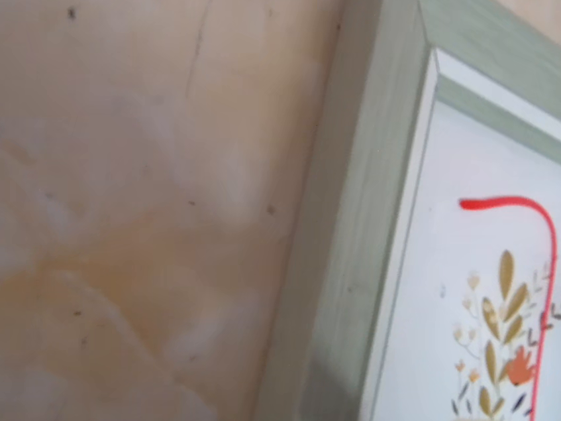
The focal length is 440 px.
What's the z-distance of point x=159, y=397 from the camera?

Maybe 0.101 metres.

Distance of point x=528, y=301 from the lens?

It's 0.132 metres away.

Please tell me the depth of point x=385, y=130 as seen from the camera.

About 0.105 metres from the camera.

Not the pixel distance, the real one: how far is point x=528, y=301 from point x=481, y=281?

The distance is about 0.020 metres.

Estimate, in the real 3D scene, the distance from point x=243, y=29 to point x=385, y=130.

Somewhere around 0.041 metres.

camera to point x=534, y=408 distance pls

That's 0.131 metres.

How far is point x=301, y=175 from where the picture was taken?

Its depth is about 0.115 metres.

Point x=481, y=281: less than 0.05 metres from camera? (yes/no)

no

